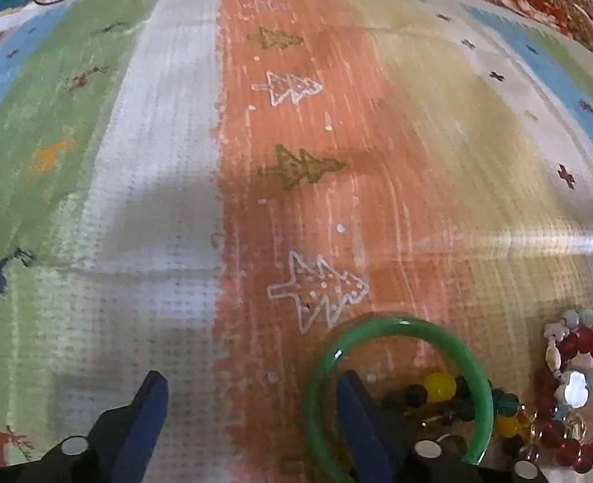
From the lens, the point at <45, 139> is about 175 millimetres away.
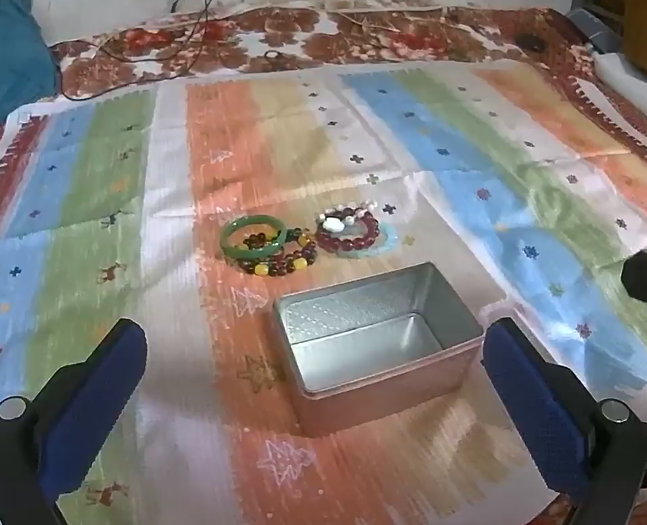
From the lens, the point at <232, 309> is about 385 millimetres away.
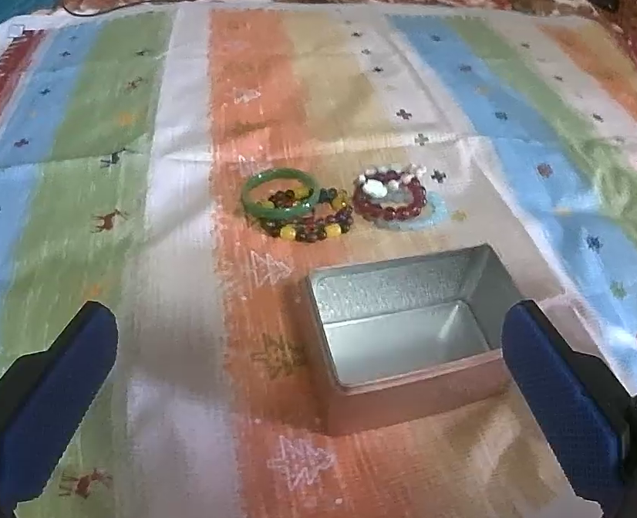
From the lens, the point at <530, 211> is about 460 millimetres away.
